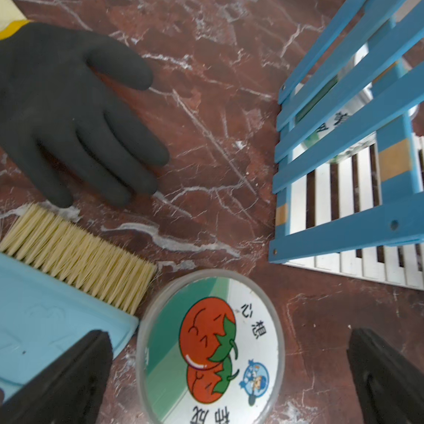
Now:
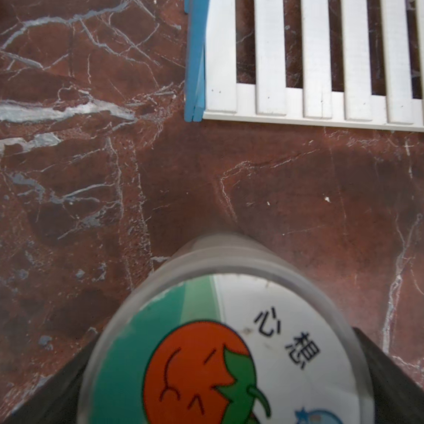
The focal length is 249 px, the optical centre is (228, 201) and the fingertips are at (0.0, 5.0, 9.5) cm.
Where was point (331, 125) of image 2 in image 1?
[353, 277]
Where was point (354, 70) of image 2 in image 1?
[368, 247]
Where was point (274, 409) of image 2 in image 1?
out of view
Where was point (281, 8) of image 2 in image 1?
[329, 200]
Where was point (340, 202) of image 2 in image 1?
[357, 330]
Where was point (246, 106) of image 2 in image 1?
[309, 262]
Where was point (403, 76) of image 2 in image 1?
[394, 253]
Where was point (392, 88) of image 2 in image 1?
[388, 259]
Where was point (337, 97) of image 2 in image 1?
[358, 261]
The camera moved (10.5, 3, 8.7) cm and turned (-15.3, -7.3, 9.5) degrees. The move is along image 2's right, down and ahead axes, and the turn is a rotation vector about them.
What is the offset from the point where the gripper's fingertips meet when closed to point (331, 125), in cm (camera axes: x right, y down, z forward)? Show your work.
Same point in image 1: (353, 277)
Lens distortion: small
Without the rotation = (353, 277) rotated by (15.3, 7.3, -9.5) degrees = (396, 187)
Parallax in x = 396 - 331 = 65 px
Pixels from centre = 396 - 228 = 168 px
Depth = (focal length * move right - pixels from centre * move ahead) / parallax = (249 * 10.5 - 168 * 8.7) / 65 = (2614.5 - 1461.6) / 65 = 1152.9 / 65 = 17.7 cm
Right of the camera ~ 7.3 cm
Down from the camera ~ -5.0 cm
From the fingertips = (right, down, depth) - fingertips = (7.3, -5.0, 17.7) - (0.0, 5.0, 9.5) = (7.3, -10.0, 8.2) cm
Would the fingertips close on that exact spot? no
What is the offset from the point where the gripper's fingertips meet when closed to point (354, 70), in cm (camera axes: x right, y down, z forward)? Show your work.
Same point in image 1: (368, 247)
Lens distortion: small, but non-square pixels can throw off triangulation
Depth by eye ~ 16.9 cm
Right of the camera ~ 8.6 cm
Down from the camera ~ -8.3 cm
From the fingertips = (right, down, depth) - fingertips = (8.6, -8.3, 16.9) - (0.0, 5.0, 9.5) = (8.6, -13.3, 7.4) cm
Would the fingertips close on that exact spot? no
